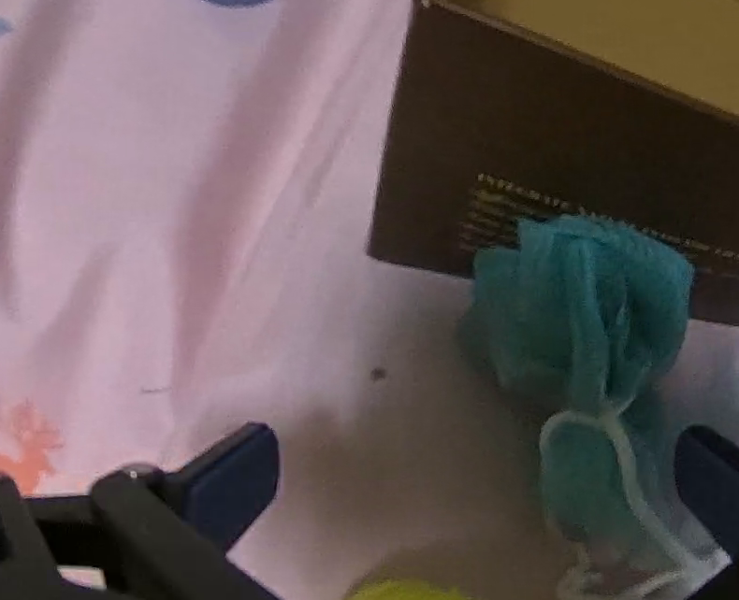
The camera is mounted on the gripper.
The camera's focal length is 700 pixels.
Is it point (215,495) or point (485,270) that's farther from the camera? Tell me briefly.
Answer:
Point (485,270) is more distant.
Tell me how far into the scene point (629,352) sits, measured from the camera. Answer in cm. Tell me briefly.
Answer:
Around 17.1 centimeters.
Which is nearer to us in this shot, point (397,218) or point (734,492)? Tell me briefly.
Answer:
The nearer one is point (734,492).
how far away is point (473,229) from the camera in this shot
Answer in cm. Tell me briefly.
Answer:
Its depth is about 19.6 centimeters.
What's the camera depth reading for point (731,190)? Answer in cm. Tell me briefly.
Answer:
Point (731,190) sits about 14.6 centimeters away.
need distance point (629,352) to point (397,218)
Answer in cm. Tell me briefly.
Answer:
7.7 centimeters or so.
